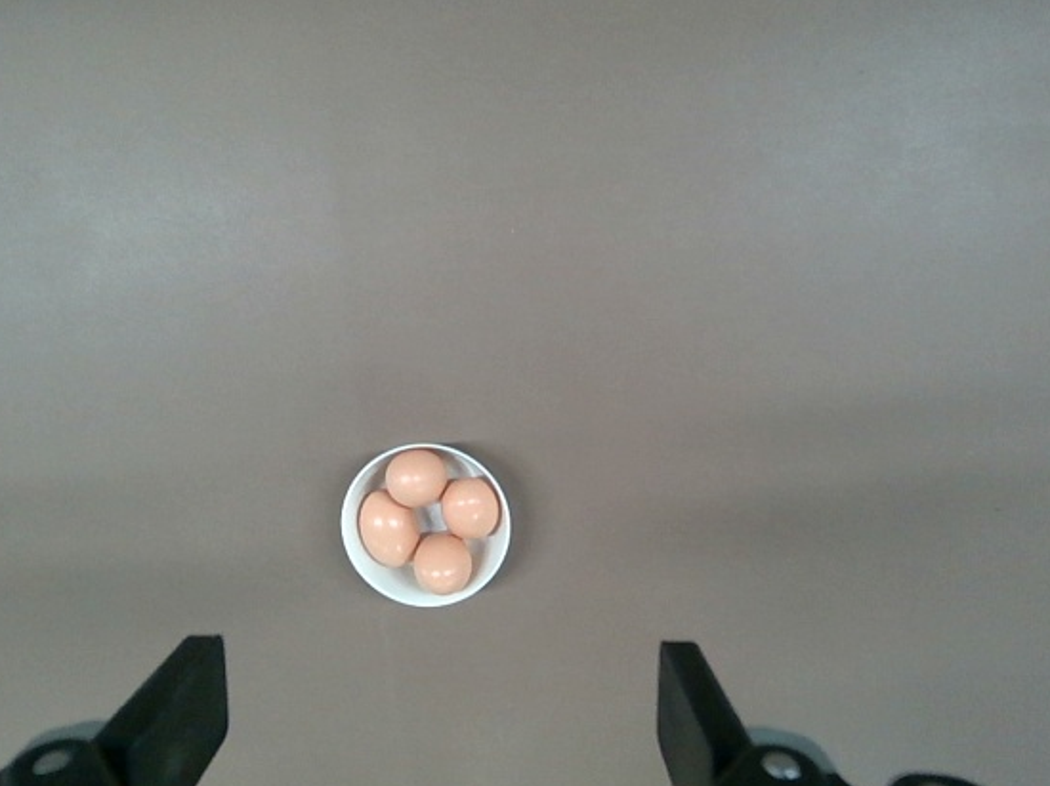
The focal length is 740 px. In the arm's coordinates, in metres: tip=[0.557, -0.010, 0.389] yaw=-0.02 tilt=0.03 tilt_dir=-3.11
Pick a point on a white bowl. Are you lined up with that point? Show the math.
White bowl: pixel (398, 584)
Spot straight below the gripper: (495, 406)
Error right in the picture ≈ -0.071 m
Error up in the picture ≈ -0.124 m
Picture right, in the arm's axes = (cos(yaw), sin(yaw)) = (cos(-0.02), sin(-0.02)) = (1.000, -0.020)
Picture up, in the arm's axes = (-sin(yaw), cos(yaw)) = (0.020, 1.000)
Move = error right × picture right + error up × picture up = -0.071 × (1.000, -0.020) + (-0.124) × (0.020, 1.000) = (-0.073, -0.123) m
Goal = tip + move = (0.557, -0.010) + (-0.073, -0.123) = (0.484, -0.133) m
Distance to move = √((-0.073)² + (-0.123)²) = 0.143 m
Lined up (within 0.02 m)? 0.143 ≥ 0.02, so no
